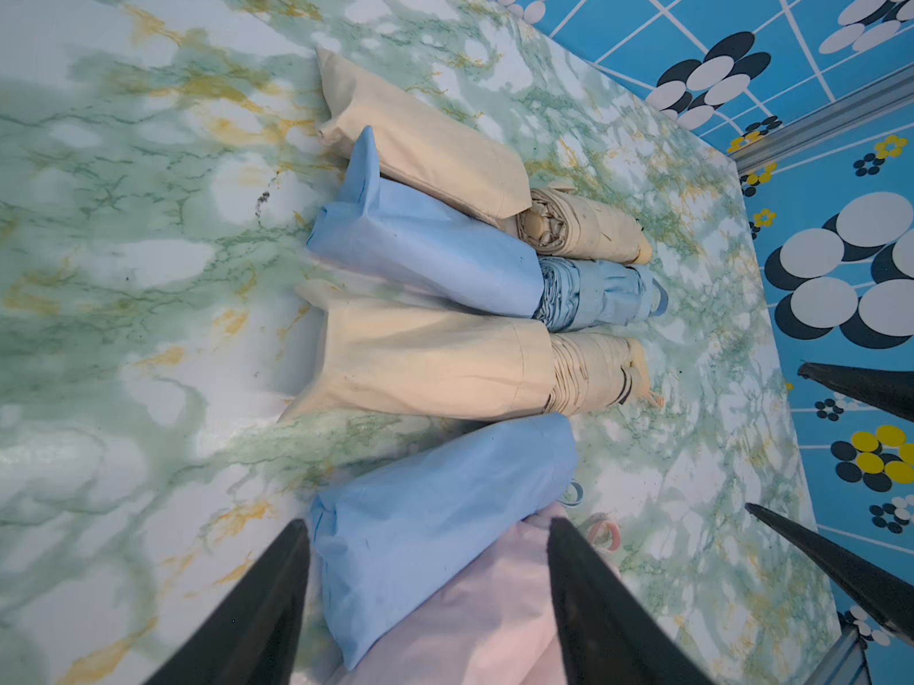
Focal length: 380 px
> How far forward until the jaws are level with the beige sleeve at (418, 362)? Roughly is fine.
~0.12 m.
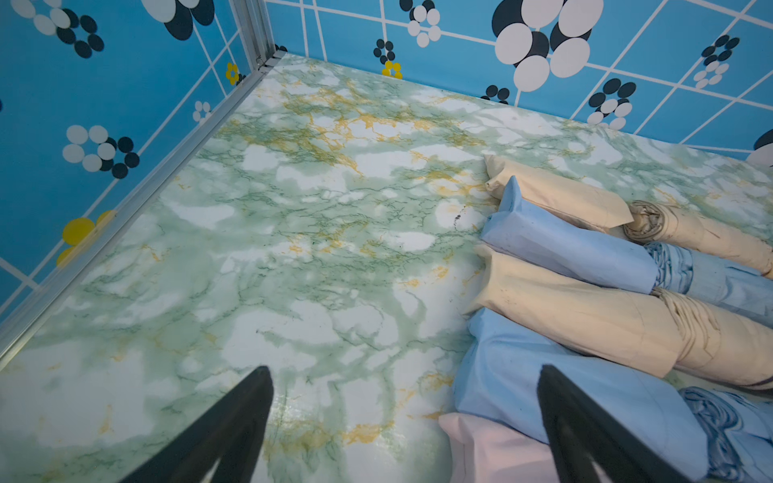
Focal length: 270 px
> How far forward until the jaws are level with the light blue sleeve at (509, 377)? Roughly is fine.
~0.07 m.
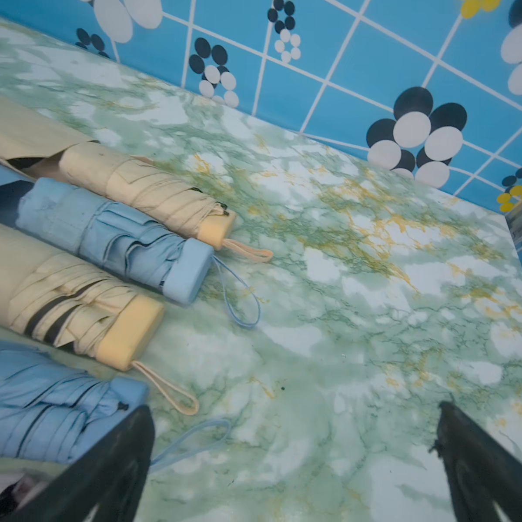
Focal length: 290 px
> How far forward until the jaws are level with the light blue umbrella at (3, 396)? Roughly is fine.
~0.05 m.
